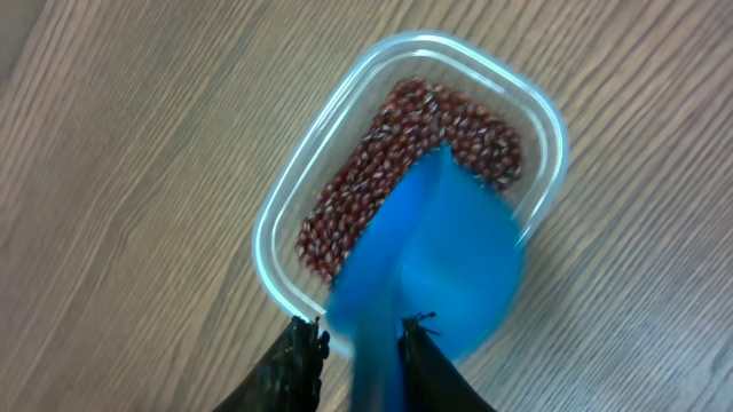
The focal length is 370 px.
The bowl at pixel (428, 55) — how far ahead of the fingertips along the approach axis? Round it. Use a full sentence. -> Along where the gripper points, the separation between its tips and the bowl at pixel (428, 55) is 13 centimeters.
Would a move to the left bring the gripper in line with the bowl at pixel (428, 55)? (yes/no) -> No
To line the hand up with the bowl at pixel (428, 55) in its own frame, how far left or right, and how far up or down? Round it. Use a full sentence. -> To line the gripper up with the bowl at pixel (428, 55) in its own frame, it should move 3 centimeters right and 6 centimeters up.
